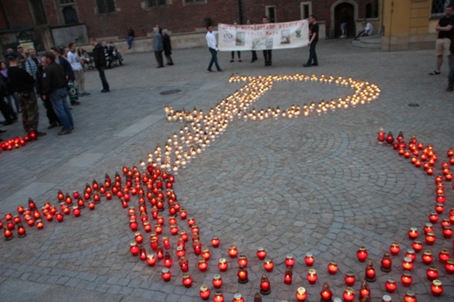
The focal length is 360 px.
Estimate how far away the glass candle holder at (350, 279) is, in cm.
384.0
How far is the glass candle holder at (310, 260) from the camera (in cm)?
423.0
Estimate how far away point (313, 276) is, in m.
3.979
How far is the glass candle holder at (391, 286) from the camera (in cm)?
375.4
